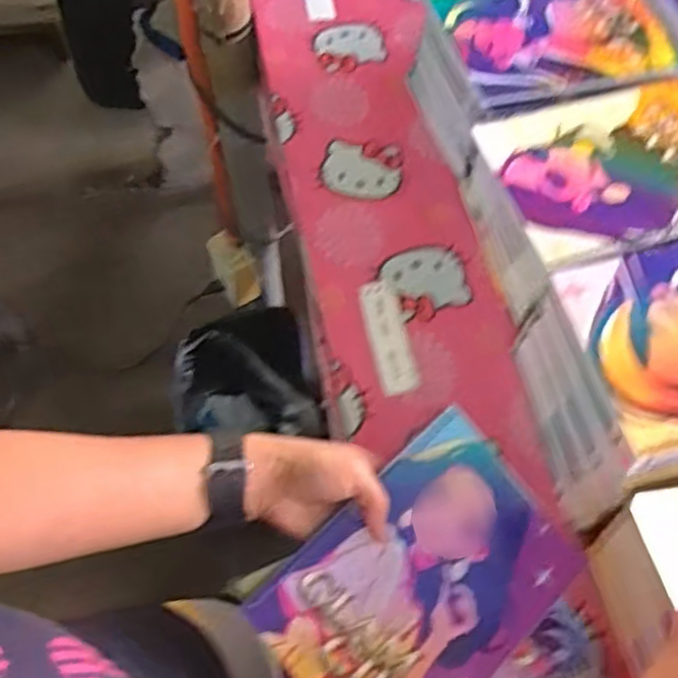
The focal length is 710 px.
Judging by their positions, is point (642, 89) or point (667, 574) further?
point (642, 89)

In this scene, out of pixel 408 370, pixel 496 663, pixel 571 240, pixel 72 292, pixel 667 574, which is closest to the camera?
pixel 667 574

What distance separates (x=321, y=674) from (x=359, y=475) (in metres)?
0.127

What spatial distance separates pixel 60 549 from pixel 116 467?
2.18 inches

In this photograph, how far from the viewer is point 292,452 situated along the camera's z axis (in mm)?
472

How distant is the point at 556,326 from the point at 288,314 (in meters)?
0.726

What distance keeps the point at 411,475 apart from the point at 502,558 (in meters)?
0.085

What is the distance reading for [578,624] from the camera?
1.637ft

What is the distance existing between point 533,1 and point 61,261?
4.534 feet

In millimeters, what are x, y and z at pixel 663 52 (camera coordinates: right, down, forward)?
(296, -262, 632)

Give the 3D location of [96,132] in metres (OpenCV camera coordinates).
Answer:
(-0.655, -0.560, 1.920)

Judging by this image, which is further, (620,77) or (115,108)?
(115,108)

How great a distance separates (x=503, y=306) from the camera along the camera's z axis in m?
0.629

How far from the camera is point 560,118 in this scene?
1.945 feet

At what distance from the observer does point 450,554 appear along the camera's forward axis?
0.492 m

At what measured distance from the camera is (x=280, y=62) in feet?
2.589

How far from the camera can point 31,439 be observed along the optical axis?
434mm

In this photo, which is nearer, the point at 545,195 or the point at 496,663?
the point at 496,663

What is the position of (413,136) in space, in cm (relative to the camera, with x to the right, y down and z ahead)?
(7.6, -20.5, 71.1)

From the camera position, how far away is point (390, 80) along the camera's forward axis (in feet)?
2.474

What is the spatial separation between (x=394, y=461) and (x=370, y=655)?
0.409 feet

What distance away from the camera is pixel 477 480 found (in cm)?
50.6

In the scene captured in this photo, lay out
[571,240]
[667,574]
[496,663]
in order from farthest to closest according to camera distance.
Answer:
1. [571,240]
2. [496,663]
3. [667,574]
